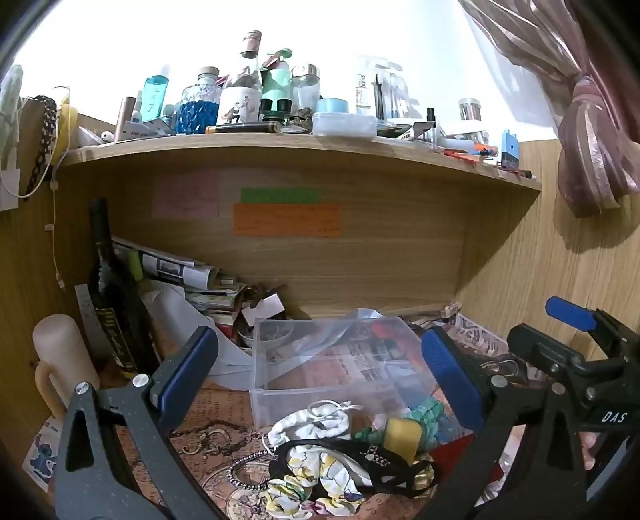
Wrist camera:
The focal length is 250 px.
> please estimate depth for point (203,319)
Close to 0.344 m.
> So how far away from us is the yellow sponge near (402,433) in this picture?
Somewhere near 0.186 m.
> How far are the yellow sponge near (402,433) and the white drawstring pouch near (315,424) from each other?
Estimated: 0.099 m.
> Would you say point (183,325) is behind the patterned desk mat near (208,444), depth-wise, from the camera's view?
yes
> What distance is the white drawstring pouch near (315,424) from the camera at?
0.233 m from the camera.
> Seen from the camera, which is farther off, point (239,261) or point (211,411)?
Point (239,261), I'd say.
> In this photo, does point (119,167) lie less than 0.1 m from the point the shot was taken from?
no
